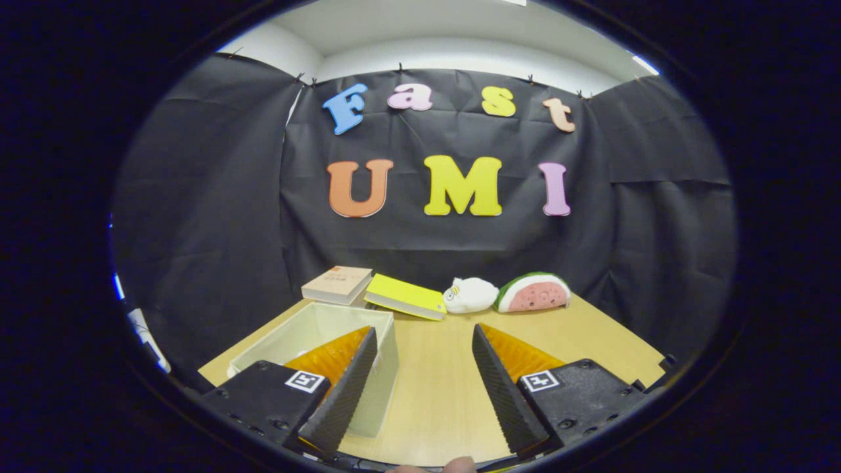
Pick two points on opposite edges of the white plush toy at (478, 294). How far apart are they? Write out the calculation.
True span ~ 19.1 cm
Edge pixels: (442, 296), (498, 294)
Span in the image = sqrt((498 - 442)**2 + (296 - 294)**2) = 56 px
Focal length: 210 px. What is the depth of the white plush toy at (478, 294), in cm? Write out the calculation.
Depth = focal length * true span / span in the image = 210 * 19.1 / 56 = 71.6 cm
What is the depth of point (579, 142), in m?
0.830
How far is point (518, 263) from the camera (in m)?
0.952
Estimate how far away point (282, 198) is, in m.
0.879
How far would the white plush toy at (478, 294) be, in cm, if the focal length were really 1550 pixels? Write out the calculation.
Depth = focal length * true span / span in the image = 1550 * 19.1 / 56 = 528.7 cm
